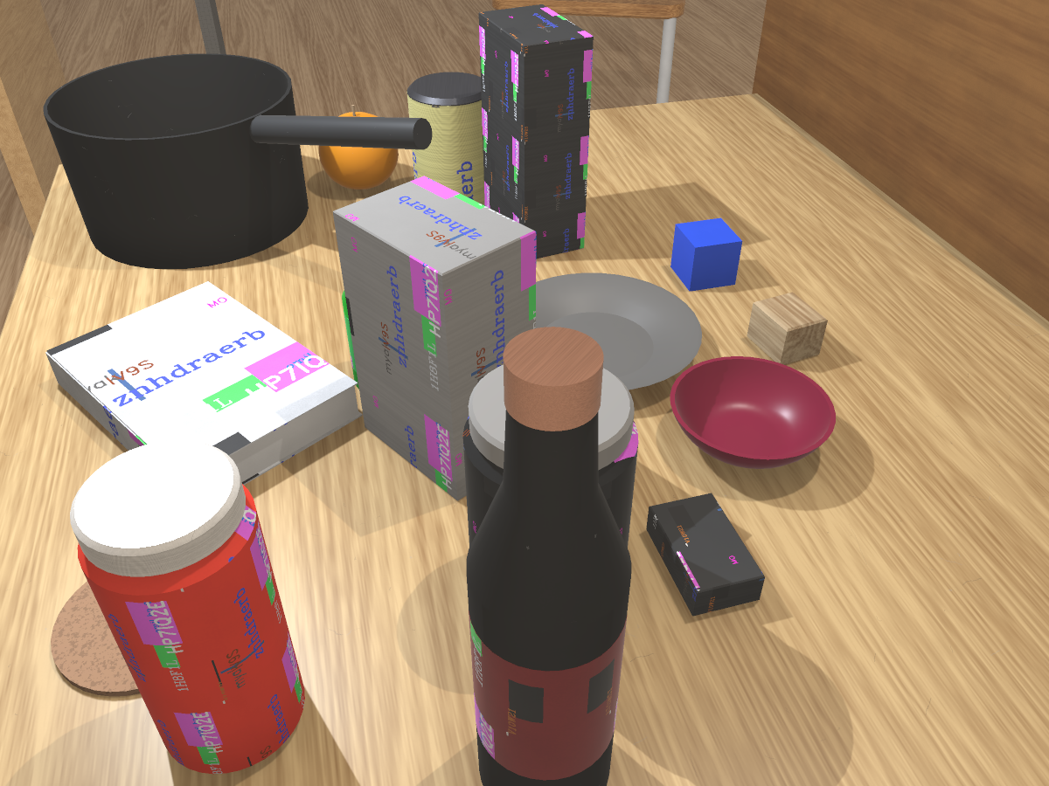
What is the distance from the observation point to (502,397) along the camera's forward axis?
1.362 feet

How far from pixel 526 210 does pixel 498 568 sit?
1.573 feet

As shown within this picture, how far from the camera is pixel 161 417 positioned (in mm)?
561

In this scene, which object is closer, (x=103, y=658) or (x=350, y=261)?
(x=103, y=658)

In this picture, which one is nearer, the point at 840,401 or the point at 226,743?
the point at 226,743

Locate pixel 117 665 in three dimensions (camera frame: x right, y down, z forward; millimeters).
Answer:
(-203, 136, 448)

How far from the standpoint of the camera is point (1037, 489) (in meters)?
0.55

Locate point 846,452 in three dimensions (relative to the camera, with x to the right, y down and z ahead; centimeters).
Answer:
(20.6, 3.8, 57.5)

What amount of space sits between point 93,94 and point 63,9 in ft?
11.02

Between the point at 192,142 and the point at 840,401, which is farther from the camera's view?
the point at 192,142

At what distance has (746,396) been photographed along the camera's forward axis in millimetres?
606

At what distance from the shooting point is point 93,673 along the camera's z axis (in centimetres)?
44.4

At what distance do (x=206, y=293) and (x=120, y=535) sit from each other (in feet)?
1.27

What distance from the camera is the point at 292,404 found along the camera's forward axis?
1.871 feet

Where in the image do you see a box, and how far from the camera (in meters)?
[431,313], 0.466 meters

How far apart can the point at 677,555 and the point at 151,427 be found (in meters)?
0.33

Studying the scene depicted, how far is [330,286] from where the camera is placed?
733mm

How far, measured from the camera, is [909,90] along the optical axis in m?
0.81
